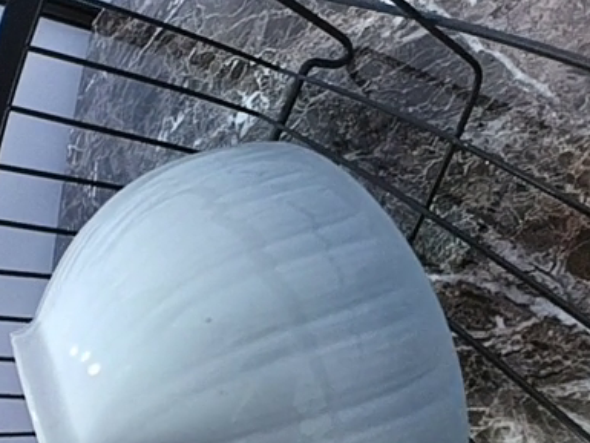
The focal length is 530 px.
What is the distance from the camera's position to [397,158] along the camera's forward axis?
0.719 ft

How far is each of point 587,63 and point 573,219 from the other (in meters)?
0.05

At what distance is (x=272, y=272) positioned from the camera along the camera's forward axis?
8.2 centimetres

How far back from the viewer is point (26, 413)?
23.67 inches

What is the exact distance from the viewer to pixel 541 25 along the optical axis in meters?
0.17

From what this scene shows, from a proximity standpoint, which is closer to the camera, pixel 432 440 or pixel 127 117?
pixel 432 440

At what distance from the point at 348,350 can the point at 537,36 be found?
0.16 metres

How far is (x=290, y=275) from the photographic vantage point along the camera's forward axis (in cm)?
8.2

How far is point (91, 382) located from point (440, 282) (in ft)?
0.47

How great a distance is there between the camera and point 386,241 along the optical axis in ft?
0.29

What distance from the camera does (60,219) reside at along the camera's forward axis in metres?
0.59

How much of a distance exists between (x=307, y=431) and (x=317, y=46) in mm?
234

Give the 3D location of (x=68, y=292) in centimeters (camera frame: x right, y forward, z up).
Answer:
(-4.2, 9.2, -1.3)

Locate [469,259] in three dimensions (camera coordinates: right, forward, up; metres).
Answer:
(0.064, 0.186, -0.014)

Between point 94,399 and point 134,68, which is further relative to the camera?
point 134,68

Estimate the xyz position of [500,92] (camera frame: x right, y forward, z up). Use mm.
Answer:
(78, 185, 49)

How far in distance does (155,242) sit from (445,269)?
13.3 centimetres

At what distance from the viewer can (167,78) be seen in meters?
0.41

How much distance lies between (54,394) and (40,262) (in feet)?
2.06

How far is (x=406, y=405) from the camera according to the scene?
0.08m

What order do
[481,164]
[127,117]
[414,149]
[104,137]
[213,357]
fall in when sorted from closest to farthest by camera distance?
[213,357]
[481,164]
[414,149]
[127,117]
[104,137]

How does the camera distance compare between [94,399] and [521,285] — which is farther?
[521,285]

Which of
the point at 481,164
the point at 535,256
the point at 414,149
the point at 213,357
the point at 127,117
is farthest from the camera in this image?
the point at 127,117
